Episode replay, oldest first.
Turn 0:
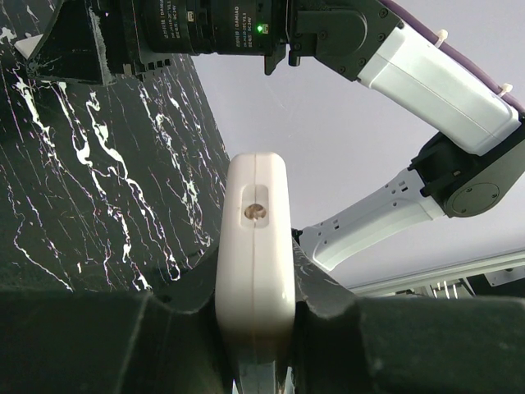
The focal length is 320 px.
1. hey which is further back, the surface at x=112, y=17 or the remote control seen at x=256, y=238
The surface at x=112, y=17
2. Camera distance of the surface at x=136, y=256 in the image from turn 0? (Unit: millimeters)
About 336 mm
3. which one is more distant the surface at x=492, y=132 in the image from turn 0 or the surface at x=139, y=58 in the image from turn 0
The surface at x=492, y=132 in the image from turn 0
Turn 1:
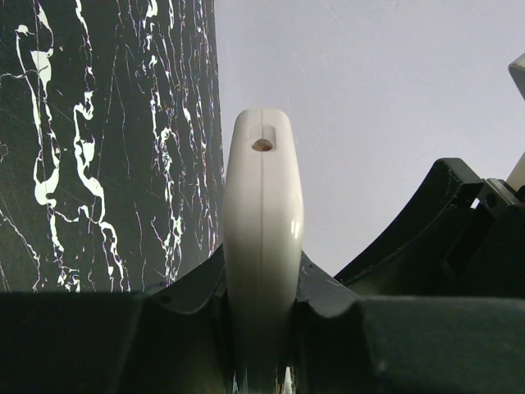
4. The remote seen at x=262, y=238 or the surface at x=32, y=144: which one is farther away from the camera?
The surface at x=32, y=144
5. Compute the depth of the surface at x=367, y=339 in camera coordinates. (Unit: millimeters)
About 34 mm
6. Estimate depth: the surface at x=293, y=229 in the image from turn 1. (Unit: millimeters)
About 67 mm
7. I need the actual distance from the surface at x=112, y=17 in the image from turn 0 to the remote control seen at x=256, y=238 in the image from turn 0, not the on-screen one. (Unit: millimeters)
About 250 mm
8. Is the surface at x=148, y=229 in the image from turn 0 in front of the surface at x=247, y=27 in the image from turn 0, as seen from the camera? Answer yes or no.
No
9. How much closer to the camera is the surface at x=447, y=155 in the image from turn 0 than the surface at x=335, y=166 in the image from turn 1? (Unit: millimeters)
296 mm
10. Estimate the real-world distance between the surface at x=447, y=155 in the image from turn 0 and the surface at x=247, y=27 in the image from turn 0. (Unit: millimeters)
About 276 mm
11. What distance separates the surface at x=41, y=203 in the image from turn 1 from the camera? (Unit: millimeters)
About 192 mm
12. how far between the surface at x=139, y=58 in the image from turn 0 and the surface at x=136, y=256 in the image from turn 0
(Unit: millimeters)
About 194 mm
